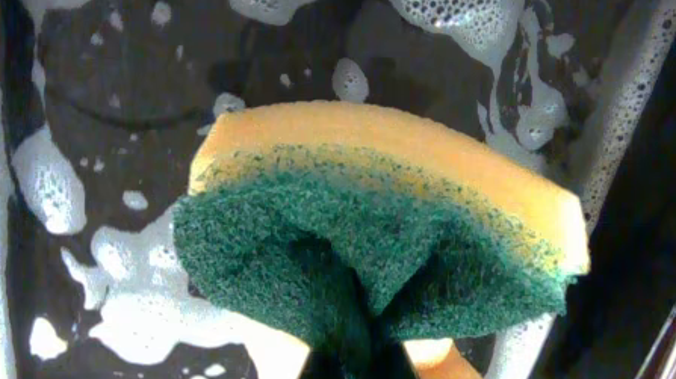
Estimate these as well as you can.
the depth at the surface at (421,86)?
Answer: 5.2 inches
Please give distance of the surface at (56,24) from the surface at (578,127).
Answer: 5.6 inches
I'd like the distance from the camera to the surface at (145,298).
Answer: 6.1 inches
